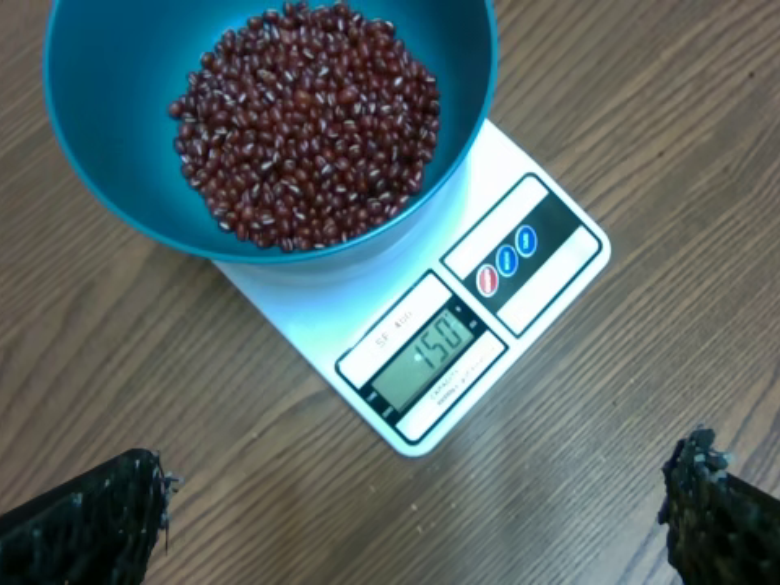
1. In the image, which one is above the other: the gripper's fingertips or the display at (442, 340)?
The display at (442, 340).
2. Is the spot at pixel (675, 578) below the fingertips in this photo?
Yes.
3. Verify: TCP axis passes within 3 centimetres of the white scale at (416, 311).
No.
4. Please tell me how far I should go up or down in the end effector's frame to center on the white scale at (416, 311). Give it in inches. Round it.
Down: 2 inches.
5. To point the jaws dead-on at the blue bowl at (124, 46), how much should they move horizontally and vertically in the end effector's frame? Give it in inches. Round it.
Left: 5 inches, up: 3 inches.
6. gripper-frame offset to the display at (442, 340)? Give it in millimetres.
Right: 11 millimetres, down: 62 millimetres, forward: 152 millimetres.
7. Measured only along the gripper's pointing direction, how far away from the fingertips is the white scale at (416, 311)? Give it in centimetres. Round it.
16 centimetres.
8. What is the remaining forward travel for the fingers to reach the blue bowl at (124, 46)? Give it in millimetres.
178 millimetres.
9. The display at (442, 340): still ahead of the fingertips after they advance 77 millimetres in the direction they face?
Yes.
